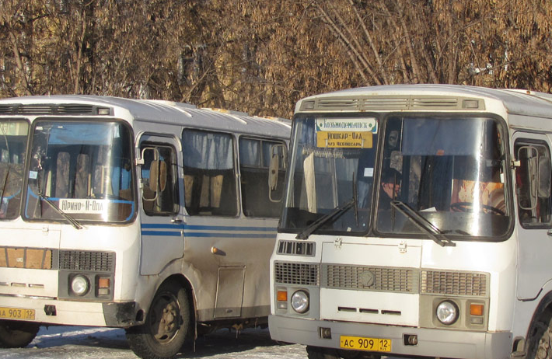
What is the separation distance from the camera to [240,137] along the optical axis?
14794 millimetres

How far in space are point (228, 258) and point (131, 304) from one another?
2.18m

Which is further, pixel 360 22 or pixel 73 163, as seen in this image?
pixel 360 22

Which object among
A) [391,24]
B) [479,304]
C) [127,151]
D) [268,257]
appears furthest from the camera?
[391,24]

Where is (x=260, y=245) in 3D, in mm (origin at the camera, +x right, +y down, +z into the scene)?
(-205, 893, 14781)

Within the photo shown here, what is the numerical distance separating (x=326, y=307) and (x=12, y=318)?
4.13 metres

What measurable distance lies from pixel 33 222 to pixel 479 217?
5.42m

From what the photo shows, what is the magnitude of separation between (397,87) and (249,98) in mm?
11951

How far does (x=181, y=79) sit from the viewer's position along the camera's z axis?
25.5 metres

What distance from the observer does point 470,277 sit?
9.50 m

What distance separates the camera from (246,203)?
14.6 meters

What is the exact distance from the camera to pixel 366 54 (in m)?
19.6

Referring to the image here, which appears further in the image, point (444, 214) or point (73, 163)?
point (73, 163)

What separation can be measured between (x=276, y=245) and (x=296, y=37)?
983 cm

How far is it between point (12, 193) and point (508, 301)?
6.09 metres

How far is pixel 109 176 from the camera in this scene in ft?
40.5

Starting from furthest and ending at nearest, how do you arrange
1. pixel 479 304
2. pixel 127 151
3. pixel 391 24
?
pixel 391 24 > pixel 127 151 > pixel 479 304

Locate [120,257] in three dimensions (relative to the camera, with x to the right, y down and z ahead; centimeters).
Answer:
(-173, 87, 1220)

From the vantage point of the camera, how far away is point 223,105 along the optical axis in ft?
80.3

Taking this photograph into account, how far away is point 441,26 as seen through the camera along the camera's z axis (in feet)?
60.4

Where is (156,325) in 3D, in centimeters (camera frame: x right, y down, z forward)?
(-141, 173, 1292)

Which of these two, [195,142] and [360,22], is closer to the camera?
[195,142]

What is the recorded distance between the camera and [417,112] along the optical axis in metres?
9.98
